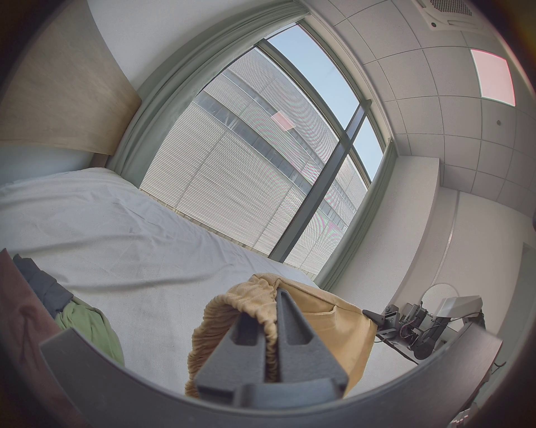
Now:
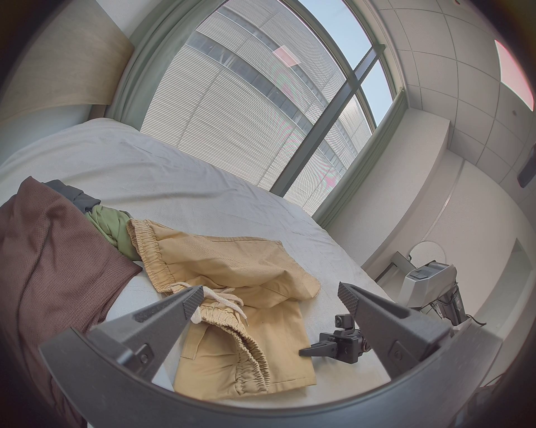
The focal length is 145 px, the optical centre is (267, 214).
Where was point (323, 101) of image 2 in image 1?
[317, 161]
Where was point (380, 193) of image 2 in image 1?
[383, 246]
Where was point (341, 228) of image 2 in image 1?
[347, 287]
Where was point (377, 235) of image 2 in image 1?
[386, 290]
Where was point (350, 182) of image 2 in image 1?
[352, 239]
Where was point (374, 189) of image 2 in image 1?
[377, 242]
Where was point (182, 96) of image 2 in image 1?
[184, 157]
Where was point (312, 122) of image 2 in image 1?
[310, 182]
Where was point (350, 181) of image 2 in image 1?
[352, 238]
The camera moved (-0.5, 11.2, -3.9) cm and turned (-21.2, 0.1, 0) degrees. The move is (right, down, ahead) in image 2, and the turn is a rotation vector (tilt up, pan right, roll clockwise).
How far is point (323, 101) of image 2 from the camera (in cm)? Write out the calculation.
In image 1: (317, 161)
Lens distortion: too large to triangulate
Depth by eye ≈ 123.5 cm
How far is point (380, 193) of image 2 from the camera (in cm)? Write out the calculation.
In image 1: (383, 246)
Lens distortion: too large to triangulate
Depth by eye ≈ 172.6 cm
